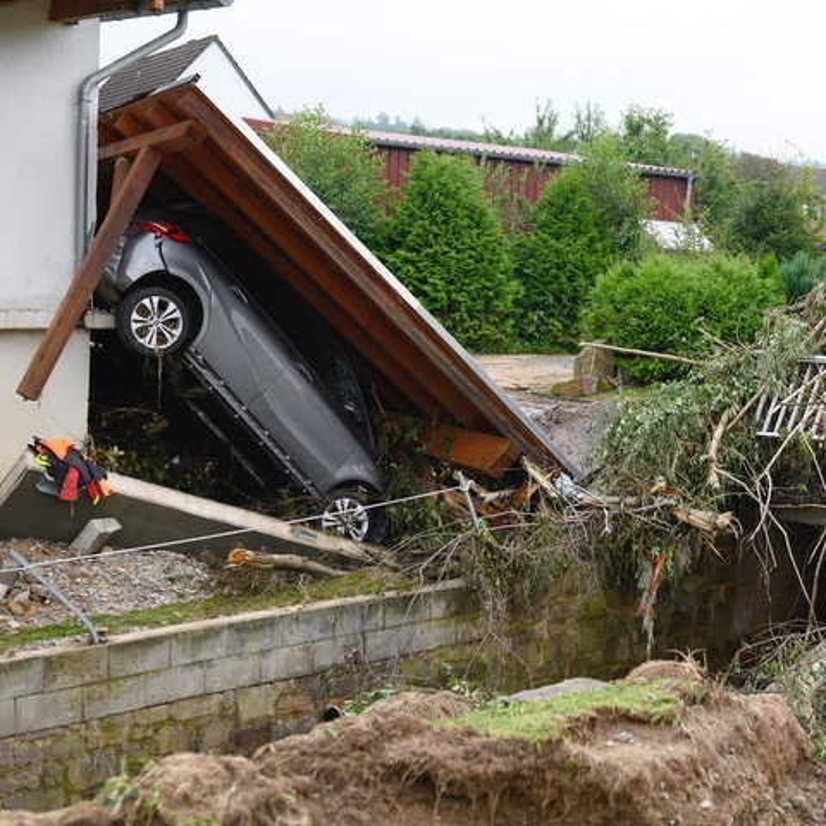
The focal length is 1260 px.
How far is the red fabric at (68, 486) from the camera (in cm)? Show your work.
Opposite edges: (71, 467), (67, 501)
Real size ~ 25.3 cm
Apparent size = sqrt((71 - 67)**2 + (501 - 467)**2) = 34 px
Distance from the camera = focal length * real size / apparent size = 1260 * 25.3 / 34 = 937.6 cm
